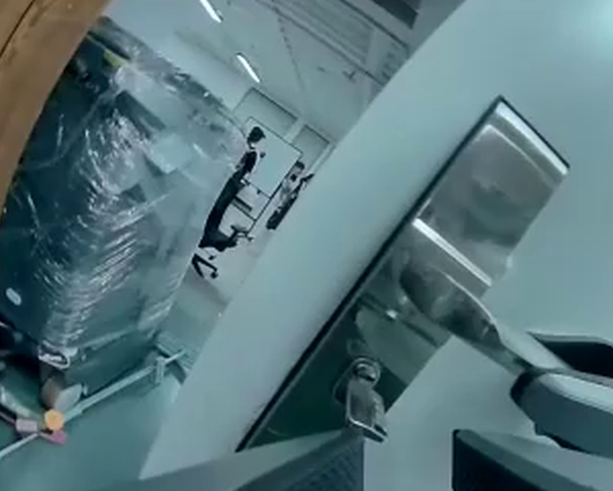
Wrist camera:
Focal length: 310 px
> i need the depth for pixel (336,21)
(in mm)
Its depth is about 2477 millimetres.
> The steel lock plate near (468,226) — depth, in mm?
I'd estimate 164 millimetres.
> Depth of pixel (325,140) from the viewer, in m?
The depth is 4.291 metres.
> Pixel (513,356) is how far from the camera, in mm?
Somewhere near 109 millimetres.
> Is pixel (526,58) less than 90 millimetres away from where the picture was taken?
No.
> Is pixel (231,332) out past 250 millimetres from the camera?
No.
